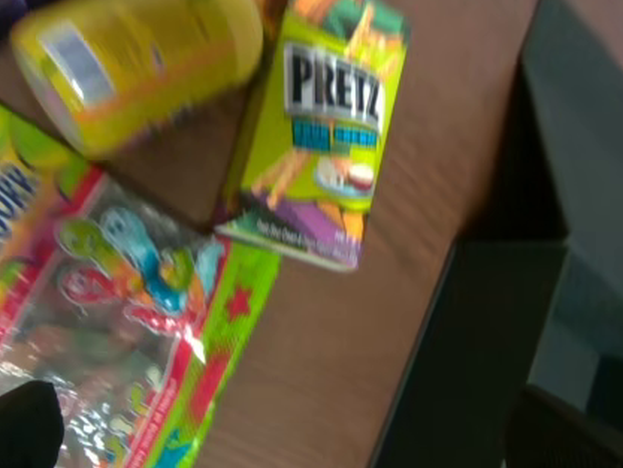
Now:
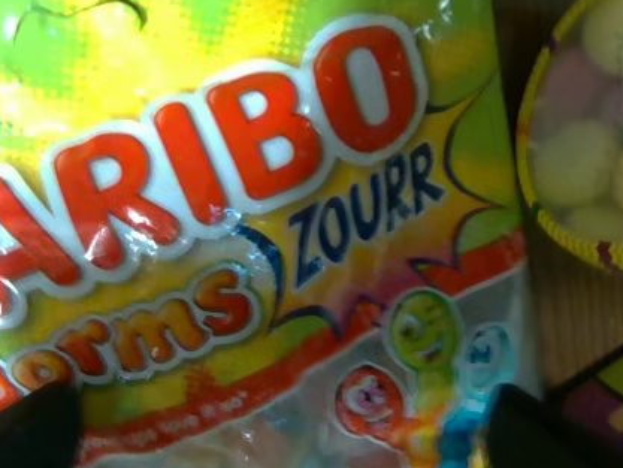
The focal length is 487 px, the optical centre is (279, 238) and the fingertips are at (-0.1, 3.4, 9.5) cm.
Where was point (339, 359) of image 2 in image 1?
[48, 273]
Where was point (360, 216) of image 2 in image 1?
[1, 211]
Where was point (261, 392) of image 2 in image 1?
[11, 307]
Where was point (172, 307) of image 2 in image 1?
out of view
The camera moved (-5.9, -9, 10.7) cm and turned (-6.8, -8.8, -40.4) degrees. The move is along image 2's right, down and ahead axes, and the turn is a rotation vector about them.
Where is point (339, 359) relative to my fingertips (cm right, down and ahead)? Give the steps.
In image 1: (48, 273)
Lens distortion: small
Without the rotation = (48, 273) rotated by (6.8, 8.8, 40.4) degrees = (175, 92)
Parallax in y = 92 − 359 = -267 px
Pixels from centre = 92 − 238 = -146 px
Depth = (focal length × move down − pixels from centre × move ahead) / parallax = (487 × (-9) − (-146) × 10.7) / (-267) = (-4383 − (-1562.2)) / (-267) = -2820.8 / (-267) = 10.6 cm
Right of the camera = (x − centre x) × depth / focal length = (339 − 279) × 10.6 / 487 = 1.3 cm
Down from the camera = (y − centre y) × depth / focal length = (359 − 238) × 10.6 / 487 = 2.6 cm
Offset = (right, down, depth) − fingertips = (1.3, 2.6, 10.6) − (-0.1, 3.4, 9.5) = (1.4, -0.8, 1.1) cm
Between the fingers? maybe
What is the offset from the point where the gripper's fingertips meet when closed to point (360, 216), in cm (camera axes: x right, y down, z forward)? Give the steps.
In image 1: (1, 211)
Lens distortion: small
Without the rotation = (1, 211) rotated by (6.8, 8.8, 40.4) degrees = (178, 15)
Parallax in y = 15 − 216 = -201 px
Pixels from centre = 15 − 238 = -223 px
Depth = (focal length × move down − pixels from centre × move ahead) / parallax = (487 × (-9) − (-223) × 10.7) / (-201) = (-4383 − (-2386.1)) / (-201) = -1996.9 / (-201) = 9.9 cm
Right of the camera = (x − centre x) × depth / focal length = (360 − 279) × 9.9 / 487 = 1.6 cm
Down from the camera = (y − centre y) × depth / focal length = (216 − 238) × 9.9 / 487 = -0.4 cm
Offset = (right, down, depth) − fingertips = (1.6, -0.4, 9.9) − (-0.1, 3.4, 9.5) = (1.7, -3.8, 0.4) cm
Between the fingers? no
